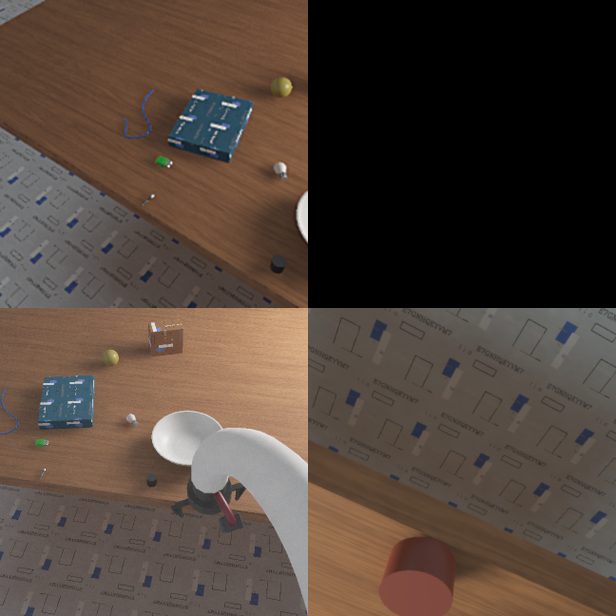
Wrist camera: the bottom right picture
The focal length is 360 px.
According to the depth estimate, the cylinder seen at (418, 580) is 0.17 m from the camera.
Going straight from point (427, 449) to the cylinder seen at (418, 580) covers 0.70 m.
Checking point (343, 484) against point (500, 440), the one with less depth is point (343, 484).
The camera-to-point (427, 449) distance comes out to 0.86 m.
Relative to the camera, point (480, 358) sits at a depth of 0.73 m.
